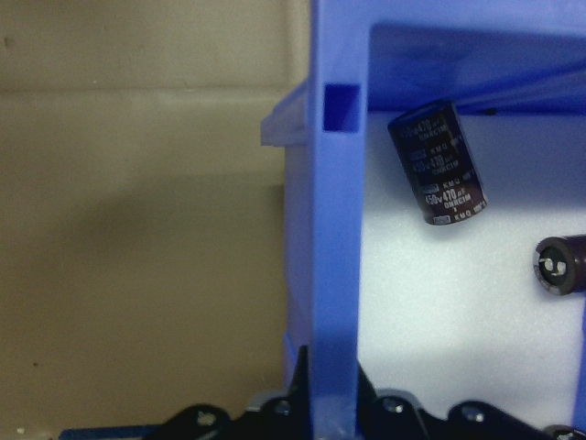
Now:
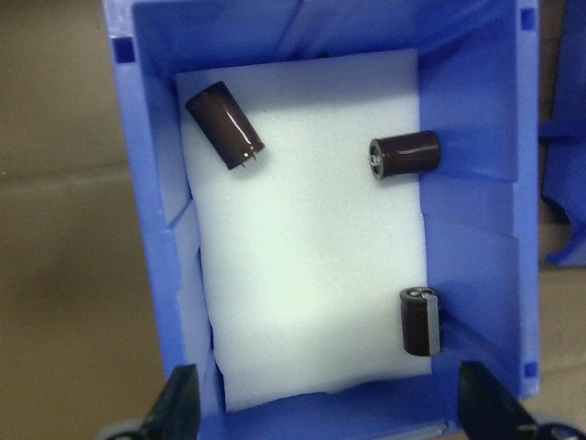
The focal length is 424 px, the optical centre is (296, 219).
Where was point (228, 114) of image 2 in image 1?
moved
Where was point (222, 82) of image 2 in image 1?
moved
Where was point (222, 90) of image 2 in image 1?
moved
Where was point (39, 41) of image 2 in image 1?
out of view
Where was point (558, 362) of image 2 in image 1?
out of view
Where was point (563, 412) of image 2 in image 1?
out of view
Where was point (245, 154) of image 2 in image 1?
moved
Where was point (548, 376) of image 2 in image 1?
out of view
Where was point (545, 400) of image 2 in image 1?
out of view
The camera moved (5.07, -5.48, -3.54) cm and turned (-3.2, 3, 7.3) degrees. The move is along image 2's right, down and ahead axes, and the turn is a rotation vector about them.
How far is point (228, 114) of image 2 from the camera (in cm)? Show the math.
Same point in image 1: it moved, so can't triangulate
Estimated depth ≈ 28.0 cm
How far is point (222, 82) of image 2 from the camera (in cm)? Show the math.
Same point in image 1: it moved, so can't triangulate
Estimated depth ≈ 28.3 cm
